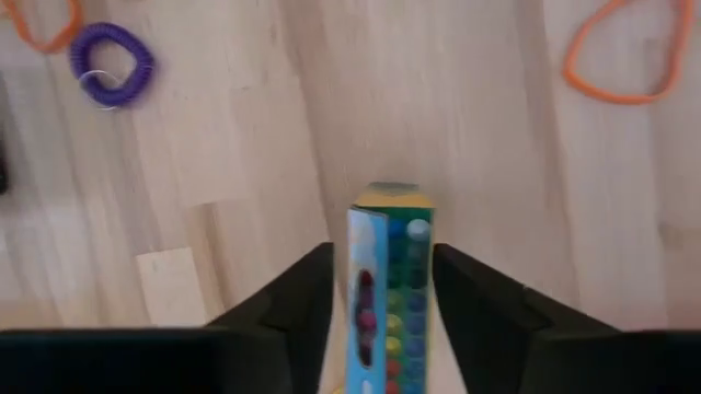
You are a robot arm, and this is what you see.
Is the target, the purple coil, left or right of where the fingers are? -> Looks like left.
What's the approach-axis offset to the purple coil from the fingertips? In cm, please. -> I'd say 14.1 cm.
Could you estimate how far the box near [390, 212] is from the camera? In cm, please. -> 11.3 cm or so.
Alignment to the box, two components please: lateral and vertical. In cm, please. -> Go 0.2 cm right and 1.3 cm up.
